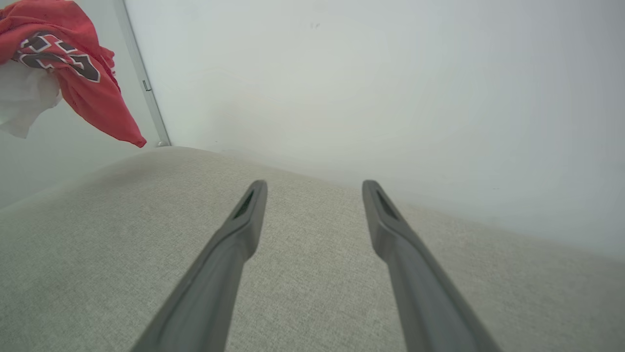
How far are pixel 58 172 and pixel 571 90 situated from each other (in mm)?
1158

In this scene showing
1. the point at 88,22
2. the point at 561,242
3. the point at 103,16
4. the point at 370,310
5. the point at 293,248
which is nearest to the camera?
the point at 370,310

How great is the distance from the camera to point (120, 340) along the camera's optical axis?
0.617 feet

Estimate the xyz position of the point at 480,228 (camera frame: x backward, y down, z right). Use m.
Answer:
(-0.316, 0.074, 0.230)

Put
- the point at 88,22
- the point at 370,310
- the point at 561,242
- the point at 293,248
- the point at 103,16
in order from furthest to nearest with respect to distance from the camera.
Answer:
the point at 103,16, the point at 561,242, the point at 88,22, the point at 293,248, the point at 370,310

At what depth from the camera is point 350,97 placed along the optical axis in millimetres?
489

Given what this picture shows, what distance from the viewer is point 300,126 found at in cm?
58.1

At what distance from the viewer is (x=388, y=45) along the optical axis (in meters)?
0.42

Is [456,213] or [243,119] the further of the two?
[243,119]

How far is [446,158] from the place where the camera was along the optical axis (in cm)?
44.7

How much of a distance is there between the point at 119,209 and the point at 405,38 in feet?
1.74

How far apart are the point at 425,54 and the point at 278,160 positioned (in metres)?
0.43

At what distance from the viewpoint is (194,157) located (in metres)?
0.52

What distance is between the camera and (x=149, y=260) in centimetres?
25.7

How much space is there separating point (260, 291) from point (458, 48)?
446 mm

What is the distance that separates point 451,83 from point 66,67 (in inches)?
22.22

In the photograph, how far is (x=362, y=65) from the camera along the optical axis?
454mm

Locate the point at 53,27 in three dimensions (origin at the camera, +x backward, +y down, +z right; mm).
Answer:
(-284, -189, -333)

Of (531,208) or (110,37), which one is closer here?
(531,208)

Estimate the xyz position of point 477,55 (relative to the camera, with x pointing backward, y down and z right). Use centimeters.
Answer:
(-36.2, -18.6, 26.2)

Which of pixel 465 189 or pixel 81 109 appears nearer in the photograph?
pixel 81 109

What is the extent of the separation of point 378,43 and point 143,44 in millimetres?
756

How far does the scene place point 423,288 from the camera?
0.204 feet
